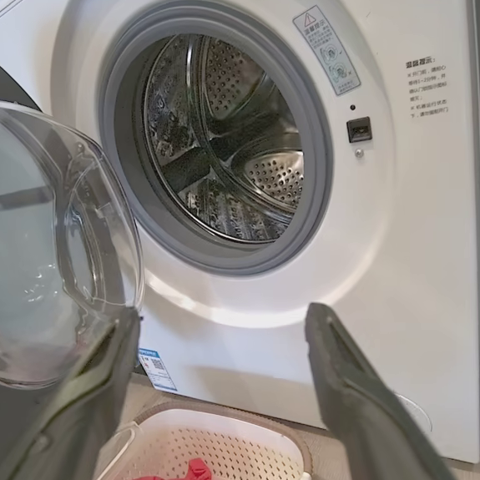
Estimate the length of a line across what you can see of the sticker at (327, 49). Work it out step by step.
Real size ≈ 8.3 cm
Endpoints: (305, 12), (352, 90)
Apparent size = sqrt((352 - 305)^2 + (90 - 12)^2) = 91 px
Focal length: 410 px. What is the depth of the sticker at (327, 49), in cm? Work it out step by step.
Depth = focal length * real size / apparent size = 410 * 8.3 / 91 = 37.4 cm
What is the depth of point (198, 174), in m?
0.797
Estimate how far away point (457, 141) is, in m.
0.348
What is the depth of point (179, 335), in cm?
71.8
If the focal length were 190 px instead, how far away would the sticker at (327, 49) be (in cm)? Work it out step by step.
Depth = focal length * real size / apparent size = 190 * 8.3 / 91 = 17.3 cm
